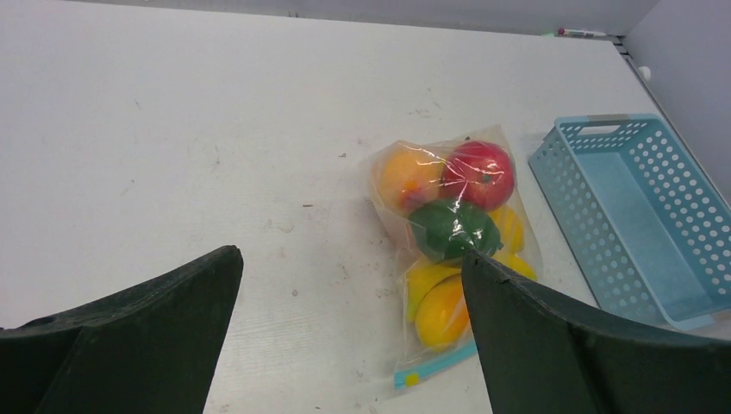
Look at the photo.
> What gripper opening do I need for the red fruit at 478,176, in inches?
Maybe 3 inches.
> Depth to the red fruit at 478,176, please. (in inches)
Its depth is about 14 inches.
